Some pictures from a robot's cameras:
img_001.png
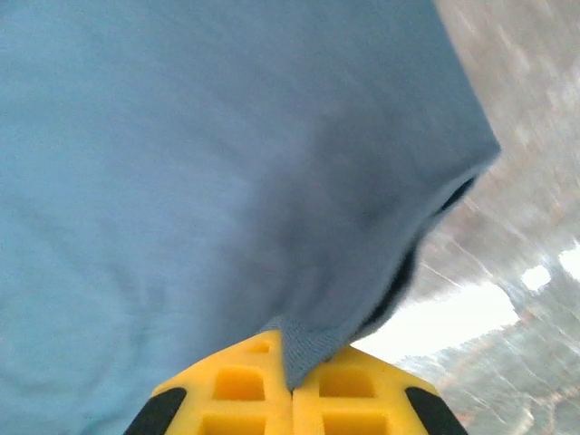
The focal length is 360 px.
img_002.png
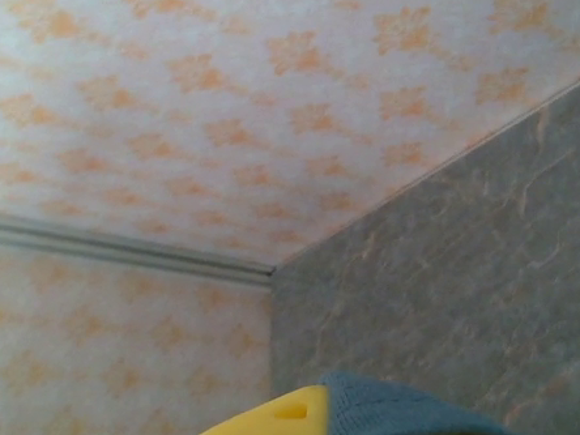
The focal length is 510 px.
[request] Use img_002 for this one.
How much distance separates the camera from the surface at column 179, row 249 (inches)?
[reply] Maybe 33.6 inches.
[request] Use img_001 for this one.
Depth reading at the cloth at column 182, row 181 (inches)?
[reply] The cloth at column 182, row 181 sits about 7.0 inches away.
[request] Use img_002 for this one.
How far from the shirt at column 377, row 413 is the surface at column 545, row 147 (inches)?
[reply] Estimated: 17.4 inches.
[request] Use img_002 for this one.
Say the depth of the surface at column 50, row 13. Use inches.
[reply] It's roughly 16.3 inches from the lens.
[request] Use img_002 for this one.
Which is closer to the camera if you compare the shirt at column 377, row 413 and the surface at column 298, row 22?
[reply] The shirt at column 377, row 413 is in front.
